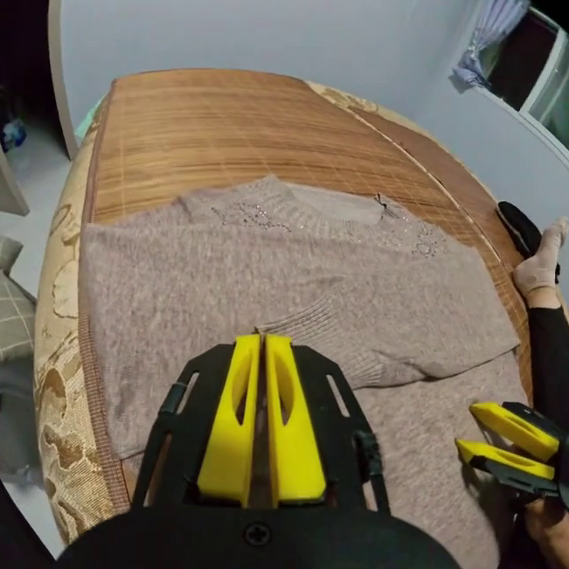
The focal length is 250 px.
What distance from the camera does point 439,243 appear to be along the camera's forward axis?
1.426 ft

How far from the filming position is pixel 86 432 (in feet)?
0.410

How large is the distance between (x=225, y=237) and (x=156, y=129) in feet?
1.212

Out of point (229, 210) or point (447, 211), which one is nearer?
point (229, 210)

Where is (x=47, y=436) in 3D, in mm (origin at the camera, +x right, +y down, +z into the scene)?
(-205, 118, 119)

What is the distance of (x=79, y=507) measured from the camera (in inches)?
3.52

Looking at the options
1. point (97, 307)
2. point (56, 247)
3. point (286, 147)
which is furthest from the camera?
point (286, 147)

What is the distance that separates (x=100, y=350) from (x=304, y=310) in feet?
0.604

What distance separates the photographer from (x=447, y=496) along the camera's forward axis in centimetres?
17.1

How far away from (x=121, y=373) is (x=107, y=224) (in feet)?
0.635

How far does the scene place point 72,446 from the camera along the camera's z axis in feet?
0.381

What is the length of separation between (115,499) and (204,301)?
17.8 centimetres

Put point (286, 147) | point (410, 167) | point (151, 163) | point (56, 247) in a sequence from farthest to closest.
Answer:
1. point (410, 167)
2. point (286, 147)
3. point (151, 163)
4. point (56, 247)

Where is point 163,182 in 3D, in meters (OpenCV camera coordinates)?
(-0.163, -0.152, 0.314)

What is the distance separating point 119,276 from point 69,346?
79 millimetres

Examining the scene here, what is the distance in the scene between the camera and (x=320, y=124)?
0.658 meters

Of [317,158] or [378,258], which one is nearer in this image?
[378,258]

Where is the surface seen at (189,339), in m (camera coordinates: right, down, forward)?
(-0.077, 0.042, 0.186)

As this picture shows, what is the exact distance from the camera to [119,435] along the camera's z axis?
0.117m

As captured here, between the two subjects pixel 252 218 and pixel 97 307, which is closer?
pixel 97 307

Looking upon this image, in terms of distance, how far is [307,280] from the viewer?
26.4 cm

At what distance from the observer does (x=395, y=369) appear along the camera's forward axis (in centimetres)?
23.9

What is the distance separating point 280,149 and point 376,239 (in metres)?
0.262
